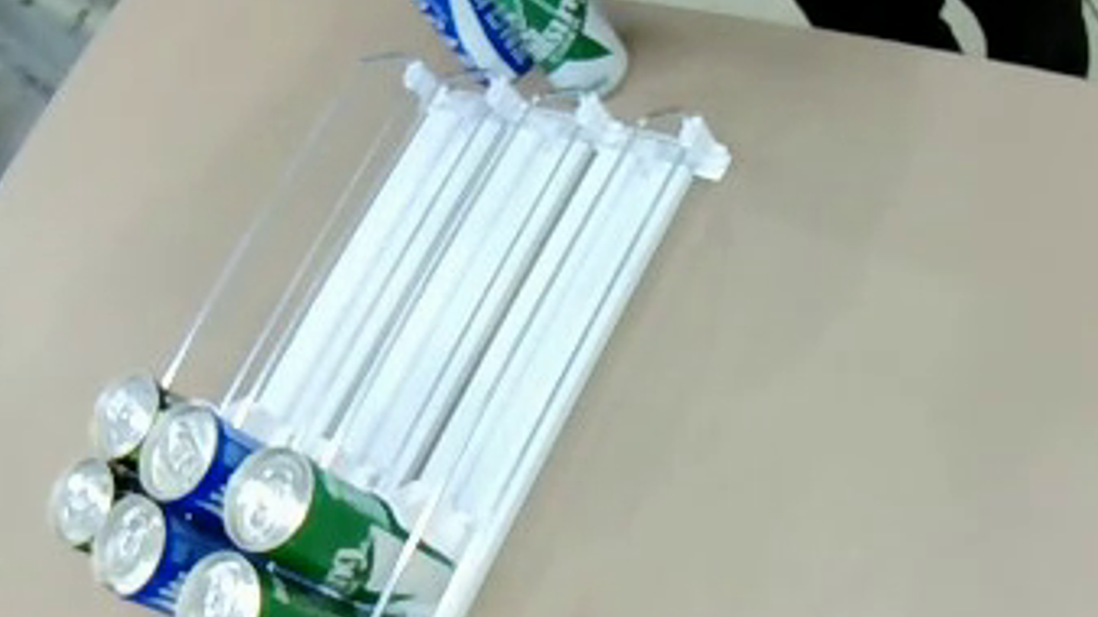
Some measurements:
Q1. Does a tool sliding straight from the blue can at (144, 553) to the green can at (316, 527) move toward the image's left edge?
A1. No.

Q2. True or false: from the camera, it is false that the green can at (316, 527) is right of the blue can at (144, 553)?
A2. False.

